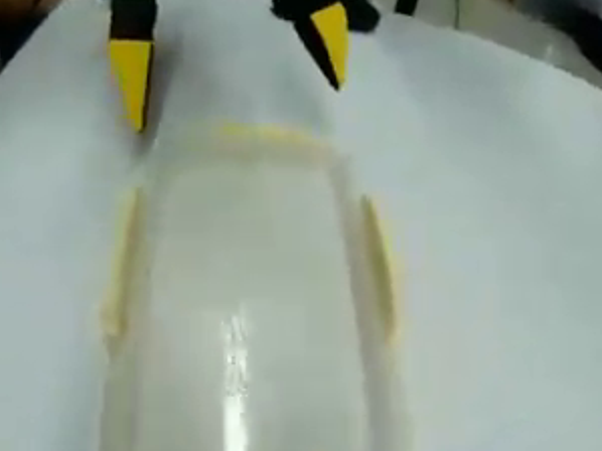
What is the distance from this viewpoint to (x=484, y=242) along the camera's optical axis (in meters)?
0.228

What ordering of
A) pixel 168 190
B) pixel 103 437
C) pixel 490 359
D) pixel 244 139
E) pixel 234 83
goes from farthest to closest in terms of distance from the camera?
1. pixel 234 83
2. pixel 244 139
3. pixel 168 190
4. pixel 490 359
5. pixel 103 437

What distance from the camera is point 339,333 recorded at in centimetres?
17.3

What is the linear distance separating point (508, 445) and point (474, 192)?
15.4cm

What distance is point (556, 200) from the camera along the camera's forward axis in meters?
0.277

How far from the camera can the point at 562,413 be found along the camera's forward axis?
170 mm

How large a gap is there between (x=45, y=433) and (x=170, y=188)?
0.130 m

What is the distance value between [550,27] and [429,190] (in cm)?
474.2

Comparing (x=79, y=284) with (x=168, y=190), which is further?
(x=168, y=190)

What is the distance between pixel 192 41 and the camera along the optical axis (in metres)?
0.312

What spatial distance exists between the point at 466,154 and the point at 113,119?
230mm

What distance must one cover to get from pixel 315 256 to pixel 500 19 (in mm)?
3845

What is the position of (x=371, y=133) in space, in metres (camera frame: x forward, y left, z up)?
(0.268, -0.046, 0.059)

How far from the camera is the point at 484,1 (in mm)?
3354

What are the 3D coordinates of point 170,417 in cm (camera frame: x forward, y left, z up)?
(13.7, 4.7, -6.9)

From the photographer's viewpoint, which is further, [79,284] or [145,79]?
[145,79]

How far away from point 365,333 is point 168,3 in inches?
14.10

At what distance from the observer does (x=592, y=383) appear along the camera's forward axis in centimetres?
18.5

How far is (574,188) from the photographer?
0.976 feet

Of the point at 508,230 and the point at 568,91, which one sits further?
the point at 568,91

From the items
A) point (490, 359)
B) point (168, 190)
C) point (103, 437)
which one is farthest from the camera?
point (168, 190)

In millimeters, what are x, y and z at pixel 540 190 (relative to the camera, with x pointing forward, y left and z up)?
(279, -176, 32)

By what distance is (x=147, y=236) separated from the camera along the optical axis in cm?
18.5
